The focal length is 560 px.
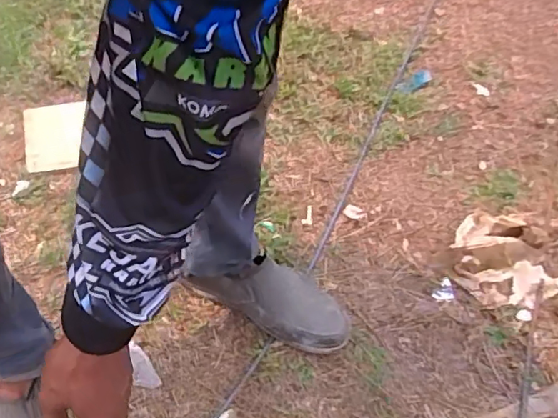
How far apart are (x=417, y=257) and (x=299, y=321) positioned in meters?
0.257

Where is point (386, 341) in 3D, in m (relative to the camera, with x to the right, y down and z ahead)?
(0.140, 0.191, 0.834)

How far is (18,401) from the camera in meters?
0.613

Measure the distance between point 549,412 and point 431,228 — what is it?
33.0 centimetres

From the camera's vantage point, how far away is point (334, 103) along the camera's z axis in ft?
4.009

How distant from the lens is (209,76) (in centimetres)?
29.1

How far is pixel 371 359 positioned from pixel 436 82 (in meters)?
0.705

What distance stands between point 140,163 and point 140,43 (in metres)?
0.065

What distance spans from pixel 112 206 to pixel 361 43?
1.111 m

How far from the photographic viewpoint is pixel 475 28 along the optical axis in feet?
4.748

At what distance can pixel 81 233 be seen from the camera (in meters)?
0.346

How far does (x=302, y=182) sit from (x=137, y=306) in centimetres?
68.6

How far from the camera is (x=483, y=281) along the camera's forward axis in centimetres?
90.4

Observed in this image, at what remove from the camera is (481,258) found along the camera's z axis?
92.2cm

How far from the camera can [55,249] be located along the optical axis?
33.72 inches

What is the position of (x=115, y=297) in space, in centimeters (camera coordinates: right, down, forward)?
(-11.4, 6.2, 37.2)

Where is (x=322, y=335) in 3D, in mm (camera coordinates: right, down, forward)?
(51, 174, 776)

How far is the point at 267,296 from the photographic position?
2.566 feet
